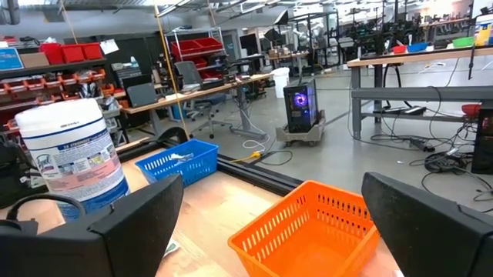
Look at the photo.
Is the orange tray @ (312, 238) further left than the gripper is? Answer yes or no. No
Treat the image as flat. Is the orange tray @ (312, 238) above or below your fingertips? The orange tray @ (312, 238) appears below the fingertips in the image.
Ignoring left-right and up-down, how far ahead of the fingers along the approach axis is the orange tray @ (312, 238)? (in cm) About 16.1 cm, forward only.
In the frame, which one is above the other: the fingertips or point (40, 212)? The fingertips appear above point (40, 212) in the frame.
